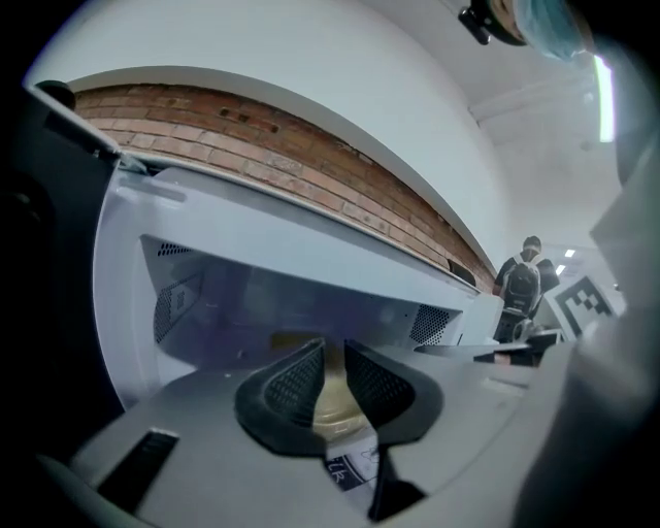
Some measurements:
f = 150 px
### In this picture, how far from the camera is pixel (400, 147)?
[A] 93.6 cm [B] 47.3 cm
[B] 47.3 cm

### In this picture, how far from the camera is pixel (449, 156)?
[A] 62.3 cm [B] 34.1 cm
[A] 62.3 cm

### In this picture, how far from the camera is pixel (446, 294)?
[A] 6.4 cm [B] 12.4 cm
[B] 12.4 cm

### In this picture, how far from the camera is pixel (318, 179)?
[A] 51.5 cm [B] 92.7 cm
[A] 51.5 cm

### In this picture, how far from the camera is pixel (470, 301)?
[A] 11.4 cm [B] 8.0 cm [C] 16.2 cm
[C] 16.2 cm

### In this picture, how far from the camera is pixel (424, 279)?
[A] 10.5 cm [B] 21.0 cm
[A] 10.5 cm

